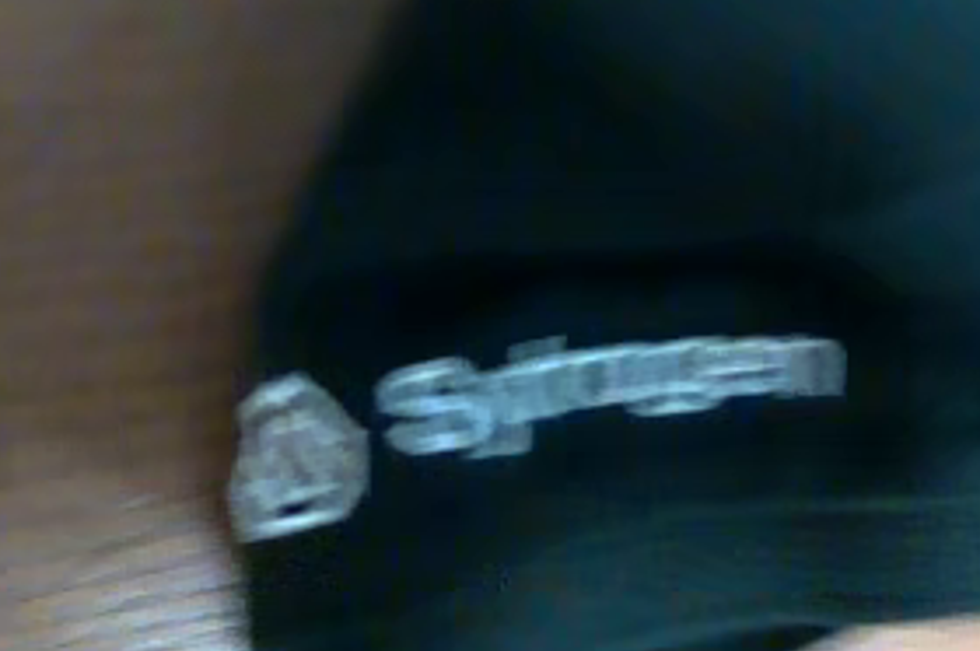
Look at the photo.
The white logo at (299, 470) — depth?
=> 121 millimetres
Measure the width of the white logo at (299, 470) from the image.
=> 13 millimetres
